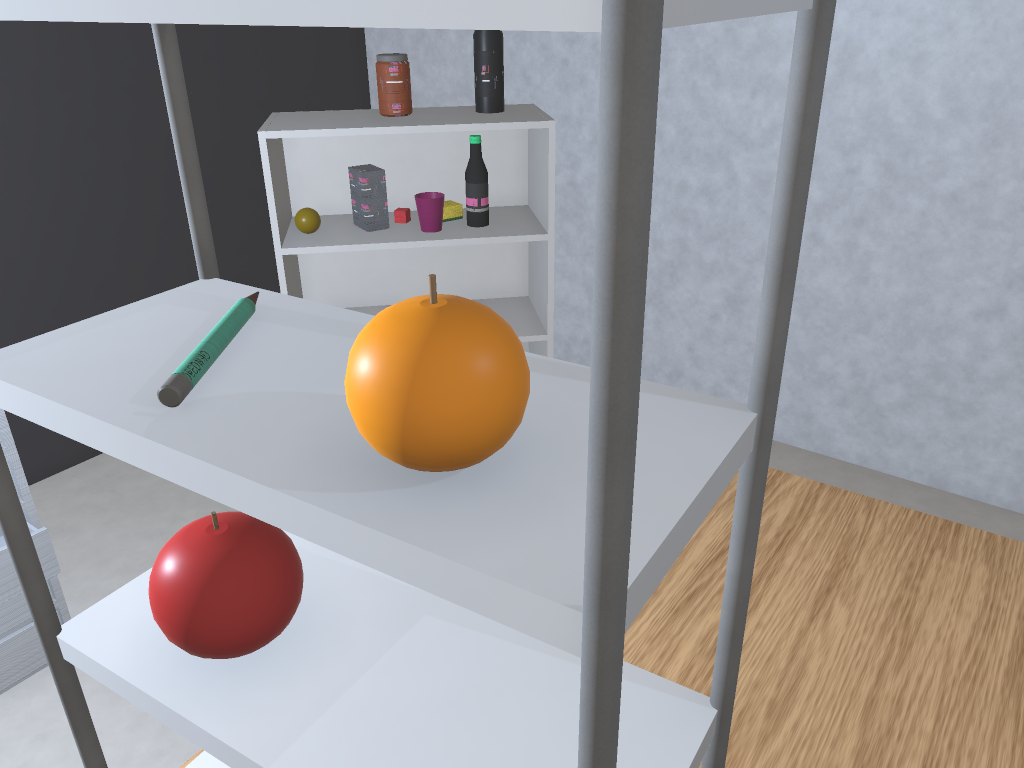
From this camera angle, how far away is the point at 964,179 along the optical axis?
2.22 metres

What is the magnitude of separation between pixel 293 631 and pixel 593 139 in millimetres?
2606

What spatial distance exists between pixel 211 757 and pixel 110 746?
1.39 m

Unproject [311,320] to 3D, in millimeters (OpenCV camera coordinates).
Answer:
(-109, -35, 448)

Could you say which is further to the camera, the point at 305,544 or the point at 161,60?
the point at 305,544

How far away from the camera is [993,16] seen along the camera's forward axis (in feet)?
6.74

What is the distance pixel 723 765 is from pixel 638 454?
0.23 metres

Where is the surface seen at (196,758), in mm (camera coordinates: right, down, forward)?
(-232, 275, 604)

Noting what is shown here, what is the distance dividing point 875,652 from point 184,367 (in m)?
0.62

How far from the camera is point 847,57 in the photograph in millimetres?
2285

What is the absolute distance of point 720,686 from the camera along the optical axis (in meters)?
0.41

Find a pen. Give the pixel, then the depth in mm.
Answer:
(206, 352), 387 mm

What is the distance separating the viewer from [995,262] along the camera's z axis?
225.1 centimetres

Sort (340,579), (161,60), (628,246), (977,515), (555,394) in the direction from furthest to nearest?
1. (977,515)
2. (340,579)
3. (161,60)
4. (555,394)
5. (628,246)

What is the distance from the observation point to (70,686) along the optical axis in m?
0.49

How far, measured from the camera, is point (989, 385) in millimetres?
2374

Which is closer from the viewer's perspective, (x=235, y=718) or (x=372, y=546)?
(x=372, y=546)

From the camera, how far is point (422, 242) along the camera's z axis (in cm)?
207.9
